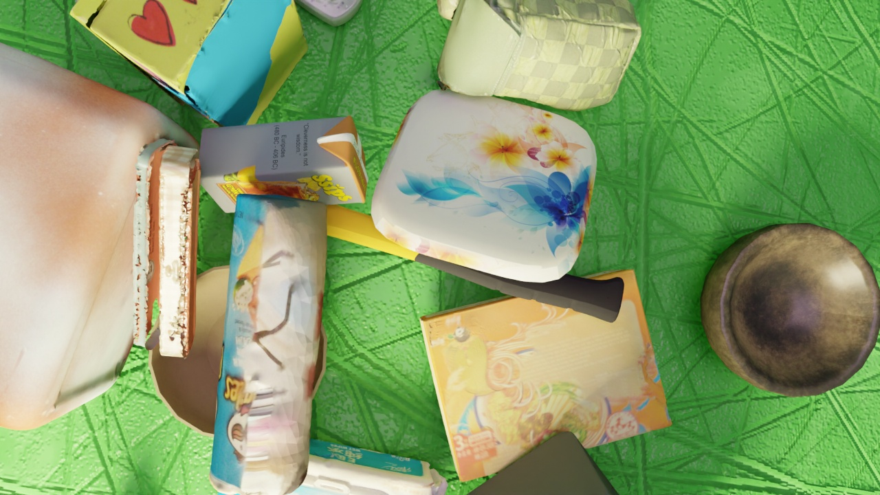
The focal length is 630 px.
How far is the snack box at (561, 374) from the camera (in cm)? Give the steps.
Edges: (438, 403), (654, 351)
Physical span: about 20.5 cm
Span in pixels = sqrt((654 - 438)^2 + (403 - 351)^2) = 222 px
Distance = focal length * physical span / span in pixels = 630 * 20.5 / 222 = 58.2 cm
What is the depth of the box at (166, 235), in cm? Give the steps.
Edges: (169, 140), (162, 355)
Physical span: about 16.4 cm
Span in pixels = sqrt((169 - 162)^2 + (355 - 140)^2) = 215 px
Distance = focal length * physical span / span in pixels = 630 * 16.4 / 215 = 48.1 cm
